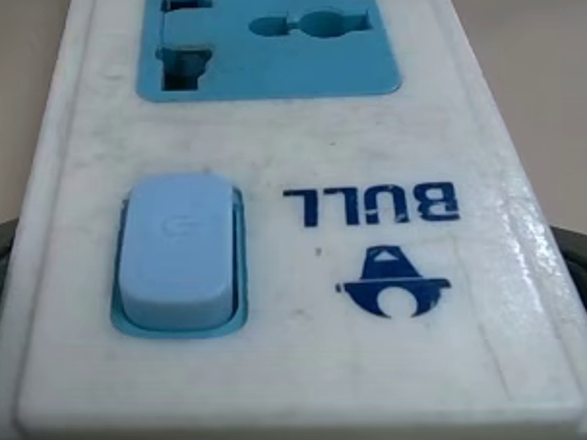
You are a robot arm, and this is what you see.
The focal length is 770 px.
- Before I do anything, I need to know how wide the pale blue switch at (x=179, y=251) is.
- 11 mm
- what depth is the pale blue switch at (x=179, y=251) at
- 71 mm
